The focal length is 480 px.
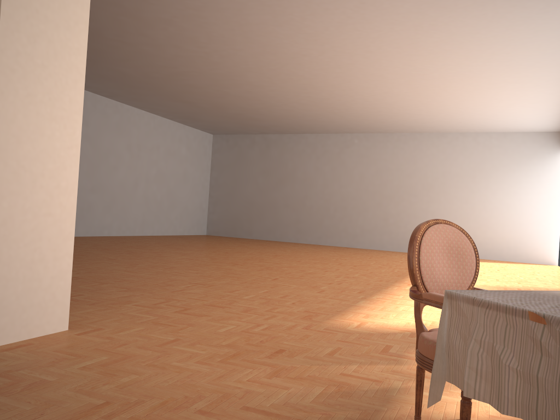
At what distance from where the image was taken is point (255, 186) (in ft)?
60.7

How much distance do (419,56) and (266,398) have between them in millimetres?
8002

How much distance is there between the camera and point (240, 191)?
1874 cm

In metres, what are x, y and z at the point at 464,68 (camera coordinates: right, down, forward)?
(3.57, -2.85, 9.39)

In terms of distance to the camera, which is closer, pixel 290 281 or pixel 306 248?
pixel 290 281

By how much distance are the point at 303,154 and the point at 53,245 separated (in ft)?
48.8

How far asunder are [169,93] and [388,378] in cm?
1153

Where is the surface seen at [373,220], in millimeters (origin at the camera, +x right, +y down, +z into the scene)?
(3201, 145, 16647)

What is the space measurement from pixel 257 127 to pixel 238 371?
14.8 metres

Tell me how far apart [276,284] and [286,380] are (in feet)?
12.3

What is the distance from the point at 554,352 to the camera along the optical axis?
1.26 m

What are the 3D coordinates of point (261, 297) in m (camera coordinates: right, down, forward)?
(-0.20, 0.89, 5.33)

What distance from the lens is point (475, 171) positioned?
50.5ft

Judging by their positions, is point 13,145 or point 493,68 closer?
point 13,145

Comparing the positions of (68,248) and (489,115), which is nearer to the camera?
(68,248)

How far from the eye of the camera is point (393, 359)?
3218 mm

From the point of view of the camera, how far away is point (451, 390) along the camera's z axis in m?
2.67

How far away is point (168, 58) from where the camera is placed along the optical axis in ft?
32.8

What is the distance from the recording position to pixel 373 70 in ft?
32.4

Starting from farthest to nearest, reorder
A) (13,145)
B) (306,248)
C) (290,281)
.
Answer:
(306,248), (290,281), (13,145)

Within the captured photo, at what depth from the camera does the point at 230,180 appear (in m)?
18.9

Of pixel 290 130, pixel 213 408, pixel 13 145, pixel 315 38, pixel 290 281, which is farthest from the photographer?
pixel 290 130

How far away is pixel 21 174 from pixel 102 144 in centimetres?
1161
